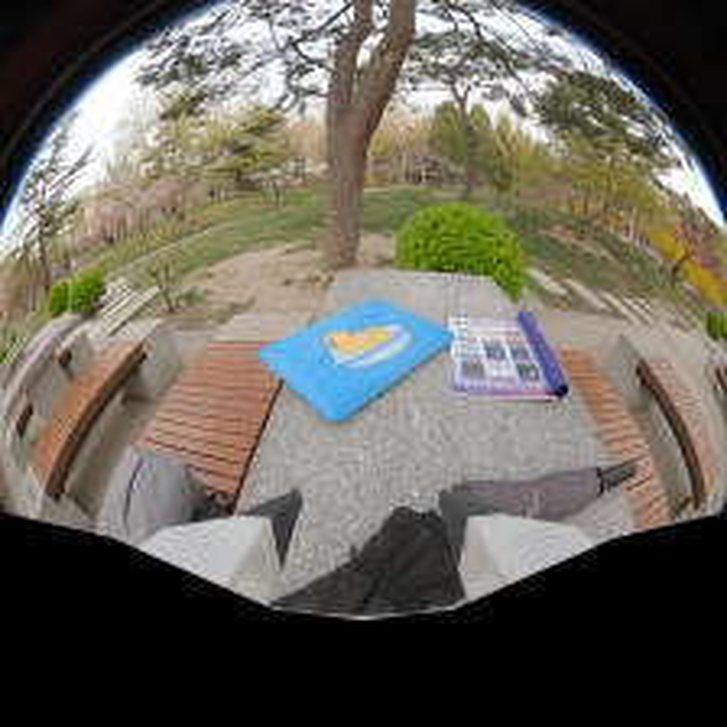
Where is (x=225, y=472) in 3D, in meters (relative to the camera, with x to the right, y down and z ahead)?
(-0.402, 0.311, 0.715)

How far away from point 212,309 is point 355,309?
2475mm

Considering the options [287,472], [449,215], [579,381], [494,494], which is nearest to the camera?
[494,494]

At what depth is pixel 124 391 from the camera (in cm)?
152.8

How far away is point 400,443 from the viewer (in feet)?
1.28

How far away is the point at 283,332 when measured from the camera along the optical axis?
1.37m

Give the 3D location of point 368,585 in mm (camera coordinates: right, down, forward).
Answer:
(4, 206, 205)

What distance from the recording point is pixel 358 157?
6.949 feet

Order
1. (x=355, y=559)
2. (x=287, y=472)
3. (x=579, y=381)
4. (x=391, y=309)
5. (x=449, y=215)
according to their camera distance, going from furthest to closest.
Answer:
1. (x=449, y=215)
2. (x=579, y=381)
3. (x=391, y=309)
4. (x=287, y=472)
5. (x=355, y=559)

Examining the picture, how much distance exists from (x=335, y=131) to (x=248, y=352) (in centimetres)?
218.3

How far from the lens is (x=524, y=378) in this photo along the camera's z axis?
48.3cm

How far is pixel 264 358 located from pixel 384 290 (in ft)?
1.53

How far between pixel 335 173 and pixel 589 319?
311.7 cm

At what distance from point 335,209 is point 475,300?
7.511 feet

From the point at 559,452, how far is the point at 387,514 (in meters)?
0.28

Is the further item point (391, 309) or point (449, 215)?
point (449, 215)

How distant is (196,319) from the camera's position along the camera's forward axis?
2.46 meters

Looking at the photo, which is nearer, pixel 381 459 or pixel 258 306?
pixel 381 459

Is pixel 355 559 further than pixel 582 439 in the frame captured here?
No

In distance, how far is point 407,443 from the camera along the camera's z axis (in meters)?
0.39

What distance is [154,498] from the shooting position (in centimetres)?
49.2

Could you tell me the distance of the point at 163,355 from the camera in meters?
1.62

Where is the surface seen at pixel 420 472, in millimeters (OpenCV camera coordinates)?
(74, 140, 349)
